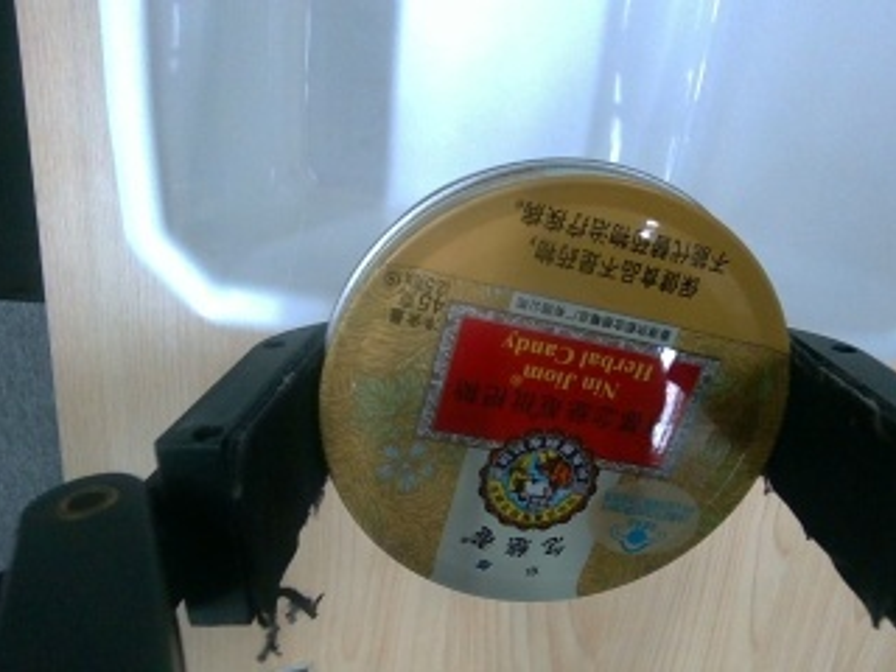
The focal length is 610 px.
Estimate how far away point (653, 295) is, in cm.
7.8
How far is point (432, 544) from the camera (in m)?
0.088
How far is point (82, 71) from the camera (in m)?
0.209
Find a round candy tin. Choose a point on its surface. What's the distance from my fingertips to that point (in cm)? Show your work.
Where the fingertips would meet: pixel (534, 370), depth ≈ 11.2 cm
Round candy tin: pixel (555, 373), depth ≈ 8.1 cm
Ahead = object depth − fingertip depth = 8.1 − 11.2 = -3.1 cm
Right of the fingertips ≈ 0.0 cm
Down from the fingertips ≈ -0.1 cm
Distance = √(ahead² + right² + down²) = √((-3.1)² + 0.0² + (-0.1)²) = 3.1 cm
